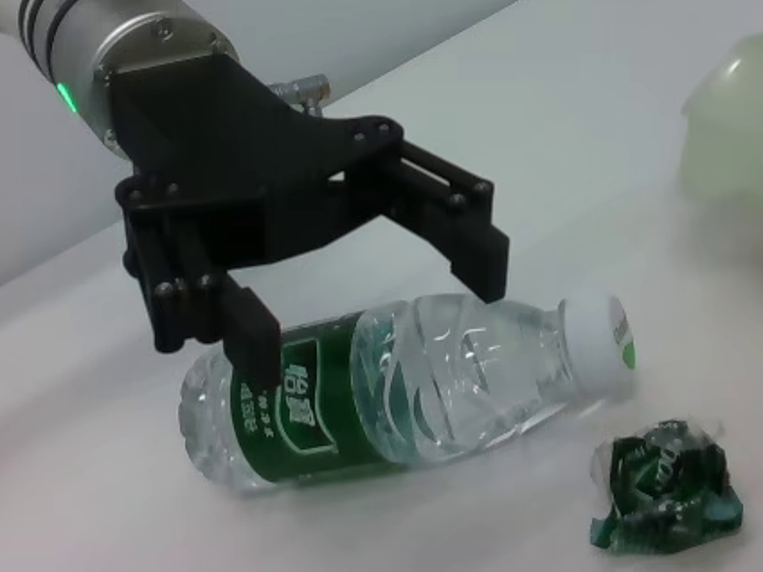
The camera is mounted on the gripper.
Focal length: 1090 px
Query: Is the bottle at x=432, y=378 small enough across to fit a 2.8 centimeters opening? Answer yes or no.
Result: No
